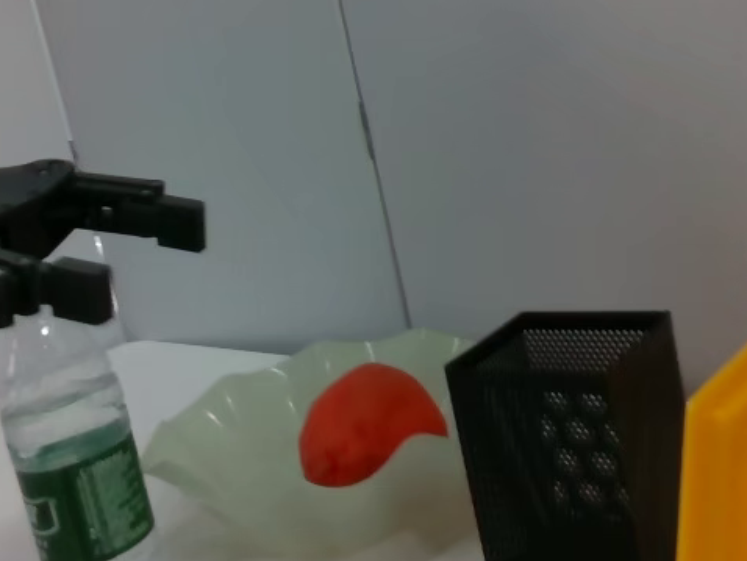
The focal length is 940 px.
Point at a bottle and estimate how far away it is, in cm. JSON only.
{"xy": [75, 468], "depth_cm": 46.1}
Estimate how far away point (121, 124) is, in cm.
95.3
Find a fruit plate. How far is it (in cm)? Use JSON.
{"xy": [232, 452], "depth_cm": 59.0}
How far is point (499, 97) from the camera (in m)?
0.647
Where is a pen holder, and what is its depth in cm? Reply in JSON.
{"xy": [577, 436], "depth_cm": 36.5}
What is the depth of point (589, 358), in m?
0.429
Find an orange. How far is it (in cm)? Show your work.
Pixel: (368, 421)
Endpoints: (300, 455), (425, 389)
Size in the image = sqrt((425 - 300)**2 + (455 - 389)**2) = 141 px
Real size ~ 7.7 cm
Distance = focal length * real size / size in the image = 940 * 7.7 / 141 = 51.3 cm
